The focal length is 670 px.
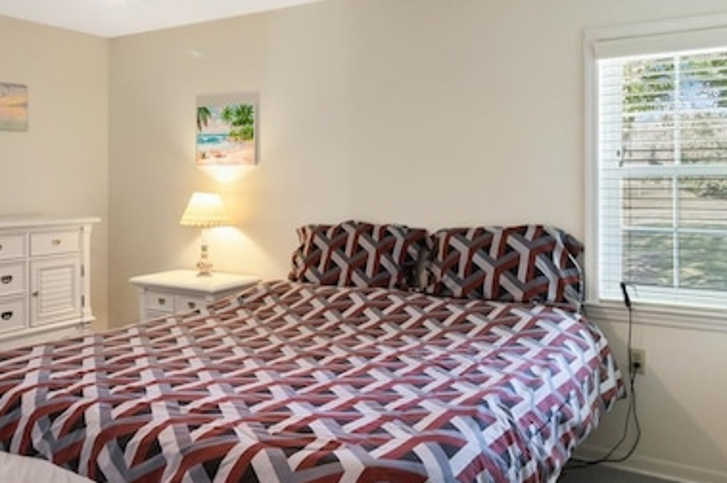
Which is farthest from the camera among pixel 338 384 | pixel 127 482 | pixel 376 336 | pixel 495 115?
pixel 495 115

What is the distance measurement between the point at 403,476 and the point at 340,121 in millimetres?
2675

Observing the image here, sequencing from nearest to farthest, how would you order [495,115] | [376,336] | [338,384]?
[338,384] < [376,336] < [495,115]

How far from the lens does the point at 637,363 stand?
10.2 ft

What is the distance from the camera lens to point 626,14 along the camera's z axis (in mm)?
3022

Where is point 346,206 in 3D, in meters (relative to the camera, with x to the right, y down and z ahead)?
(-0.10, -0.21, 3.89)

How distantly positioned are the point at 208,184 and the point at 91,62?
1.34 metres

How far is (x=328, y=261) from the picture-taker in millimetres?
3638

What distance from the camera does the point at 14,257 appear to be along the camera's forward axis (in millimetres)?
3823

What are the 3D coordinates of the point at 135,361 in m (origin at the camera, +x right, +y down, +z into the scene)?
(-0.77, 0.40, 2.30)

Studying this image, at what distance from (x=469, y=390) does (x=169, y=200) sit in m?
3.20

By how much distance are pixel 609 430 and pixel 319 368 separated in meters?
1.62

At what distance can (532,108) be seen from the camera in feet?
10.7

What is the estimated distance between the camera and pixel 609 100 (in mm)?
3121

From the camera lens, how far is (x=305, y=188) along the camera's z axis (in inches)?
159

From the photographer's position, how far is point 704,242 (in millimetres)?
2990

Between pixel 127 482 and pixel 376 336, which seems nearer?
pixel 127 482

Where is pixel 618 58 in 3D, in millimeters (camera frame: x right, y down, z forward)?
(1172, -844, 3051)

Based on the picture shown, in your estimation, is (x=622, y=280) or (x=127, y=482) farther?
(x=622, y=280)

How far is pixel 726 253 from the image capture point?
9.69ft

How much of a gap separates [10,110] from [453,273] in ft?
9.92

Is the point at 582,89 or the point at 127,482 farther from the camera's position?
the point at 582,89

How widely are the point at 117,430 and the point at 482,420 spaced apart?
95cm
